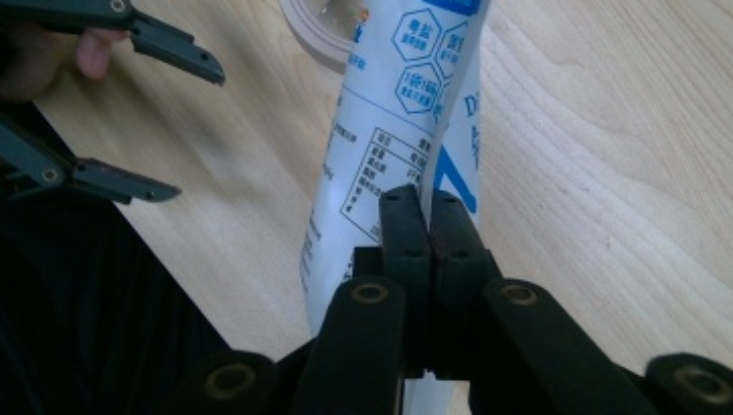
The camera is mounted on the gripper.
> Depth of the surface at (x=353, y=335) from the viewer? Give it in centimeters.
Approx. 6.3 cm.
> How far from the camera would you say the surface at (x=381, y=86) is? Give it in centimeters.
Approx. 12.7 cm.
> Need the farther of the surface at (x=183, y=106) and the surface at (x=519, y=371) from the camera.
The surface at (x=183, y=106).
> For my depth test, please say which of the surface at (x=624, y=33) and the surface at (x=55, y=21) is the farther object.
The surface at (x=624, y=33).
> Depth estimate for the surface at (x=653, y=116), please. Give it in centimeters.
Approx. 25.7 cm.
